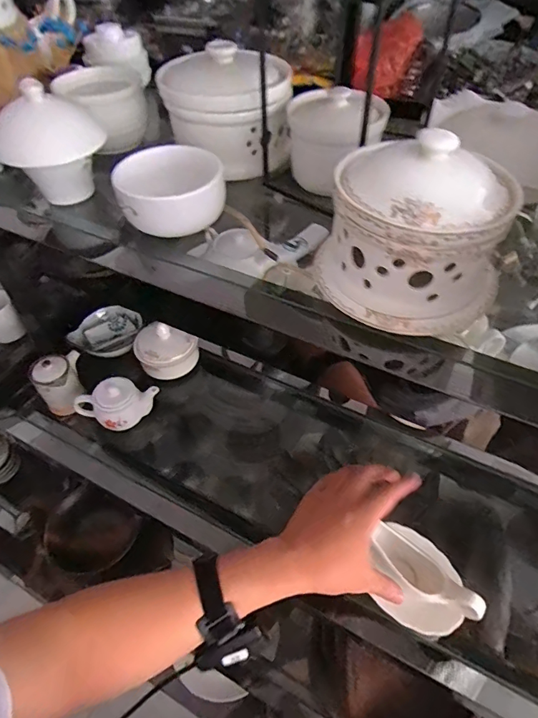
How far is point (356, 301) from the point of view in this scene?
12.93 inches

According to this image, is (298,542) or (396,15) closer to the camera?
(298,542)

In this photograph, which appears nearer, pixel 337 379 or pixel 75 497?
pixel 337 379

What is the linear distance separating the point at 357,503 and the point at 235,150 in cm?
39.1

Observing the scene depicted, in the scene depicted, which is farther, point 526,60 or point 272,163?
point 526,60

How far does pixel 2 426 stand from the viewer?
738 mm

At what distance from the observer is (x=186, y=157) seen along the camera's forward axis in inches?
15.97

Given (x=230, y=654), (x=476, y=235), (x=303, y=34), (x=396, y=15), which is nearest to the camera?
(x=476, y=235)

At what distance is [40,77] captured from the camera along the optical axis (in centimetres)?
54.5

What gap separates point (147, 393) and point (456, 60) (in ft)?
4.474

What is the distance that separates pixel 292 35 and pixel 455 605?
163.8cm

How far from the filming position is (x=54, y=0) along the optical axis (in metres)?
0.659

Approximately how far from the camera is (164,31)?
1252 millimetres

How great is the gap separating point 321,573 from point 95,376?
48.4cm

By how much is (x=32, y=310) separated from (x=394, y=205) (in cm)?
75.9

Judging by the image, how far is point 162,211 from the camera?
384 millimetres

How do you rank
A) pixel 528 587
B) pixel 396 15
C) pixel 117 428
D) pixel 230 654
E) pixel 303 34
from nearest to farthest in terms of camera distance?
1. pixel 230 654
2. pixel 117 428
3. pixel 528 587
4. pixel 396 15
5. pixel 303 34

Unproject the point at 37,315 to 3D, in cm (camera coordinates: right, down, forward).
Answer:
(-44.2, -8.3, 83.4)

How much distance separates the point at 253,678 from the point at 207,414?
756mm

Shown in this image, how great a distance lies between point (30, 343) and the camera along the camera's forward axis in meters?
0.848

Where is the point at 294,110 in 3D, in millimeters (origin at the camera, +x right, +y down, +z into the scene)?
(26, -245, 431)

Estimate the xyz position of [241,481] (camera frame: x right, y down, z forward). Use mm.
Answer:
(-70, 308, 1100)

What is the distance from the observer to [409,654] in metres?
0.774
